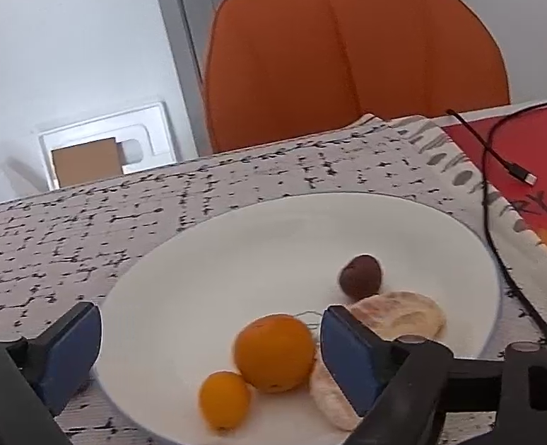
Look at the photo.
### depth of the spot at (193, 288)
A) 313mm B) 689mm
A

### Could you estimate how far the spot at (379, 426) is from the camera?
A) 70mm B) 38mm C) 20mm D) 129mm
A

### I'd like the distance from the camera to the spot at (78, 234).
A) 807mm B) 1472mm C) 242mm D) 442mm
D

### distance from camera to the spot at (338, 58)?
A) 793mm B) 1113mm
A

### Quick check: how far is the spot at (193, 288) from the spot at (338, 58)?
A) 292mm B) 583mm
B

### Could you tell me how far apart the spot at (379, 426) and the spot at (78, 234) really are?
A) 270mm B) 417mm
B

